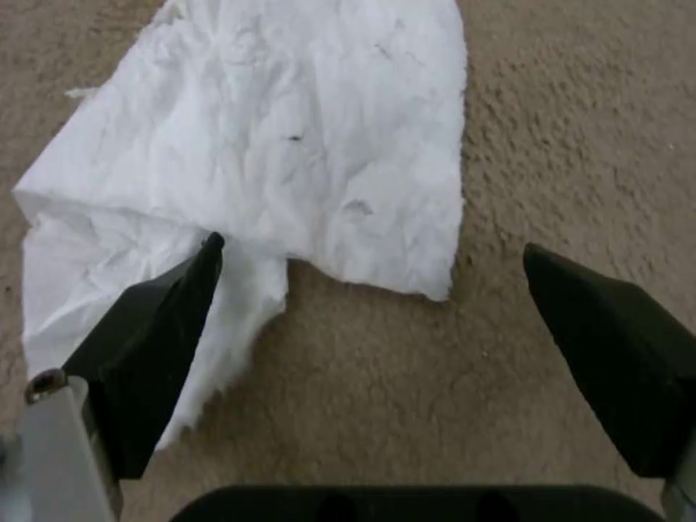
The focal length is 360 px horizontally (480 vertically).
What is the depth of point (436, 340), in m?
0.120
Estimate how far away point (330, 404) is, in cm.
11.1
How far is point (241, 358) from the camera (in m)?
0.112
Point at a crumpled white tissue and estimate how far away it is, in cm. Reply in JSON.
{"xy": [291, 145], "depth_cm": 12.1}
